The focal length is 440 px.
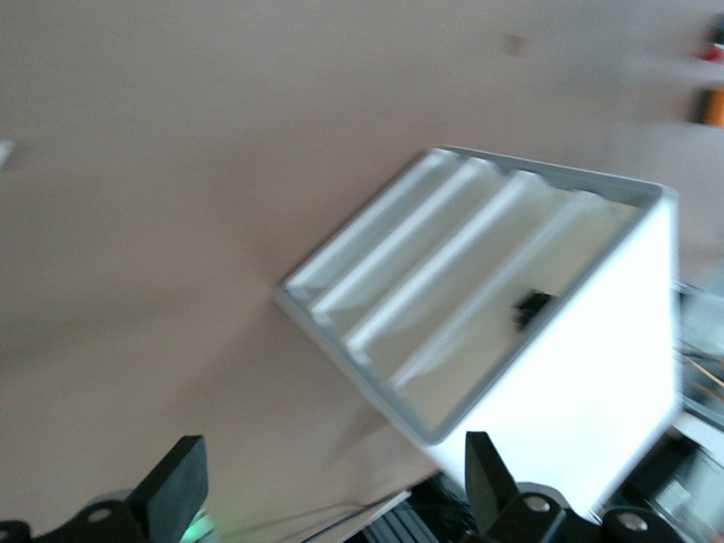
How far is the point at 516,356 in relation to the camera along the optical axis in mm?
308

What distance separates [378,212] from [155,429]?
0.358 meters

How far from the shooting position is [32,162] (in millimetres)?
350

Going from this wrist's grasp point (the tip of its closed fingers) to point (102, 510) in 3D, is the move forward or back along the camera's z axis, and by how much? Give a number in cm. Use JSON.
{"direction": "back", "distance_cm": 6.0}

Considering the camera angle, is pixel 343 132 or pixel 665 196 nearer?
pixel 665 196

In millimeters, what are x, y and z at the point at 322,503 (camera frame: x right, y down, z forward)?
(-69, 369, 706)

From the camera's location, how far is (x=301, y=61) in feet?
1.433

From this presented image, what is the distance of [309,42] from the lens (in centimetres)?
43.4

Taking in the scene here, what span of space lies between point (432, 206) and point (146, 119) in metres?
0.290

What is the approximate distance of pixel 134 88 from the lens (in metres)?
0.369

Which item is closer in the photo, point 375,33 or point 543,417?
point 543,417

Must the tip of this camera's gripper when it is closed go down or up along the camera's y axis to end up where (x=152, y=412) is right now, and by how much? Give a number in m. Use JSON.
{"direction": "down", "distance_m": 0.089}

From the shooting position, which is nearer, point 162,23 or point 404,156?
point 162,23

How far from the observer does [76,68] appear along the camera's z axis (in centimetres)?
34.4

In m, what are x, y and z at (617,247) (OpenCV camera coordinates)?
(0.191, -0.022, 0.331)

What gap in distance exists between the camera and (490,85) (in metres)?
0.578

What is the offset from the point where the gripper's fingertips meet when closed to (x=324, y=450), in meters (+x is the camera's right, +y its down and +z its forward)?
(-0.052, 0.202, 0.497)

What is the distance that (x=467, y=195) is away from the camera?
0.492 meters

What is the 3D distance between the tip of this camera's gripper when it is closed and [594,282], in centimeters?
24.9

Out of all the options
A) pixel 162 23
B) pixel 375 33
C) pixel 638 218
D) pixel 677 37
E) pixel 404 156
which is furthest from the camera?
pixel 677 37

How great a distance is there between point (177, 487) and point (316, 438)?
544 millimetres

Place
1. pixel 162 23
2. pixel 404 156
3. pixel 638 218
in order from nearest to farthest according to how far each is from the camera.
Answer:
pixel 638 218 → pixel 162 23 → pixel 404 156

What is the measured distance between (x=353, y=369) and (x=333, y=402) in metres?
0.269

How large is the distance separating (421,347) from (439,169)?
0.256m

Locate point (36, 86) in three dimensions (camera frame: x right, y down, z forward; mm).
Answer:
(-253, -146, 335)

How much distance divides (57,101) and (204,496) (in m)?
0.346

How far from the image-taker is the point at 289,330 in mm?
545
